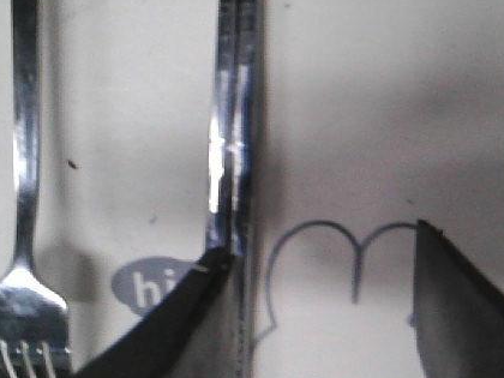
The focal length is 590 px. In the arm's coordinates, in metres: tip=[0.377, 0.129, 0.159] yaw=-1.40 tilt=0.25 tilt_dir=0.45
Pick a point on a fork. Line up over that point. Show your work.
Fork: at (19, 315)
Spot straight below the gripper: (343, 228)
Error right in the picture ≈ -0.080 m
Error up in the picture ≈ -0.016 m
Picture right, in the arm's axes = (cos(yaw), sin(yaw)) = (cos(-1.40), sin(-1.40)) = (0.170, -0.985)
Picture up, in the arm's axes = (-sin(yaw), cos(yaw)) = (0.985, 0.170)
Move = error right × picture right + error up × picture up = -0.080 × (0.170, -0.985) + (-0.016) × (0.985, 0.170) = (-0.029, 0.076) m
Goal = tip + move = (0.377, 0.129) + (-0.029, 0.076) = (0.348, 0.205) m
Length of the move = √((-0.029)² + 0.076²) = 0.081 m
Lined up before the move (within 0.02 m)? 0.081 ≥ 0.02, so no
